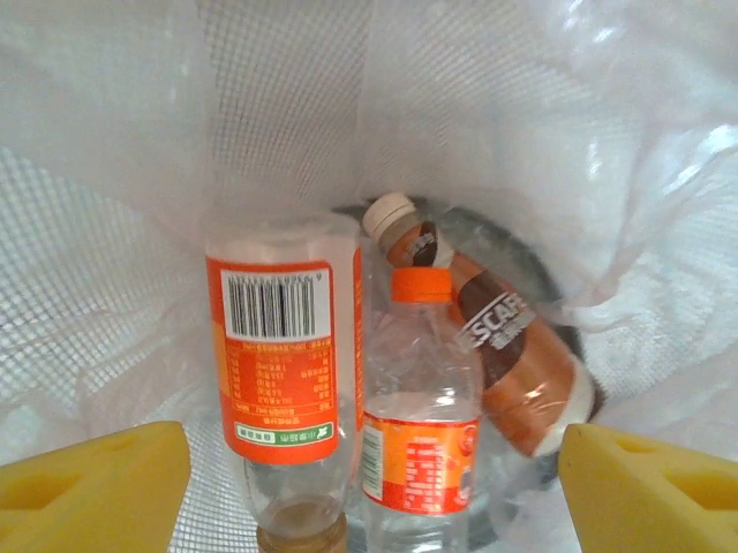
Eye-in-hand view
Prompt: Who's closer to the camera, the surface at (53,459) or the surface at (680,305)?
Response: The surface at (53,459)

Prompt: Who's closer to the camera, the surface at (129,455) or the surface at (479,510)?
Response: The surface at (129,455)

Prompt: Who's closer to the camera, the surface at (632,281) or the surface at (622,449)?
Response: The surface at (622,449)

